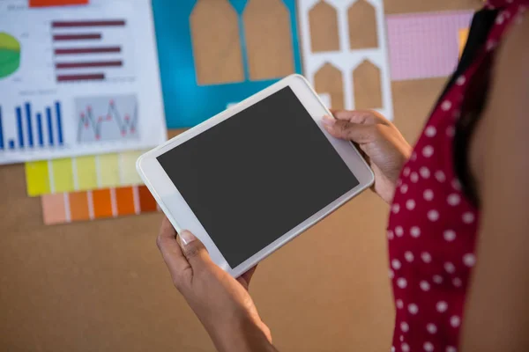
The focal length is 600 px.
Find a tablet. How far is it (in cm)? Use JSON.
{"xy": [255, 173], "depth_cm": 58.6}
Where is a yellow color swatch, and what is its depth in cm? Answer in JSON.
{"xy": [85, 172], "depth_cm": 71.2}
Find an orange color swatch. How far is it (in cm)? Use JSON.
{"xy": [97, 204], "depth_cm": 71.8}
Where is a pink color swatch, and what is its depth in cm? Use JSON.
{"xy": [425, 43], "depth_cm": 77.3}
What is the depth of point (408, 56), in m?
0.773
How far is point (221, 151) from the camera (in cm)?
58.4
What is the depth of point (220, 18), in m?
0.736
